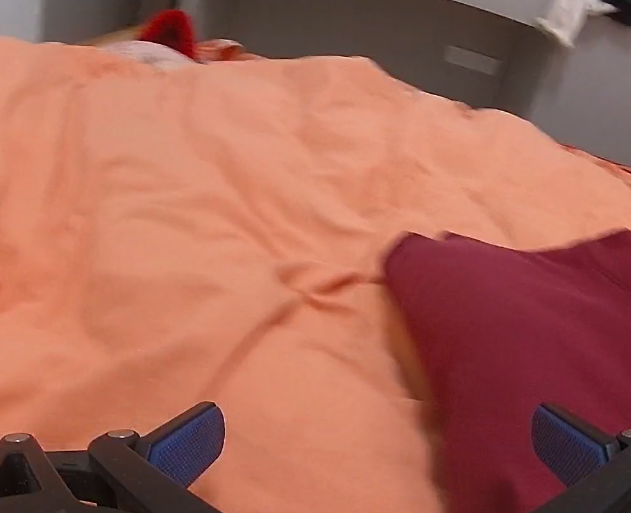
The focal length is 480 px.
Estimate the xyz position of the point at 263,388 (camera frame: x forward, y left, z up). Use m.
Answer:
(0.211, 0.024, -0.059)

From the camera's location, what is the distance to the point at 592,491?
6.7cm

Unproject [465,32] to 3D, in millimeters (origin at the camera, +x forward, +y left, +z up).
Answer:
(2056, -688, 1097)

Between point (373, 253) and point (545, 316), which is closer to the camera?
point (545, 316)

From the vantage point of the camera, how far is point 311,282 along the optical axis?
0.344 metres

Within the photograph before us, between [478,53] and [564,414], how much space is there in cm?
235.3

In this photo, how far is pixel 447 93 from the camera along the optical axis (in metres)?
2.238

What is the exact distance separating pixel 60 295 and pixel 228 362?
146 millimetres

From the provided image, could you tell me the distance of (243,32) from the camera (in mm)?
2177

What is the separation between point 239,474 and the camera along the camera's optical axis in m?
0.177

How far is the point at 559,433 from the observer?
116mm

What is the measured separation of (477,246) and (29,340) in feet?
1.004

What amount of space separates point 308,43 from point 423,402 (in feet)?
7.358

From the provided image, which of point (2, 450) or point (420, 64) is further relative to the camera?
point (420, 64)

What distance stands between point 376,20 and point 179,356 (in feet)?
7.337

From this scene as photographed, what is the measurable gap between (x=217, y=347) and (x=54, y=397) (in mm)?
82

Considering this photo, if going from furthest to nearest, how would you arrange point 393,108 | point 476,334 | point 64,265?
1. point 393,108
2. point 64,265
3. point 476,334

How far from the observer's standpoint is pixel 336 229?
420 mm

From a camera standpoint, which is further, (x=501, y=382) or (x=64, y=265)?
(x=64, y=265)

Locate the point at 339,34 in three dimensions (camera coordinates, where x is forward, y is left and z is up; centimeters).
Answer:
(214.1, -8.8, 107.2)

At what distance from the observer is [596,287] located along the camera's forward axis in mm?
303

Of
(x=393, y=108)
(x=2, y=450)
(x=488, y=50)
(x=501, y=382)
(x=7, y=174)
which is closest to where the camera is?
(x=2, y=450)

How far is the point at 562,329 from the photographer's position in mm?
249
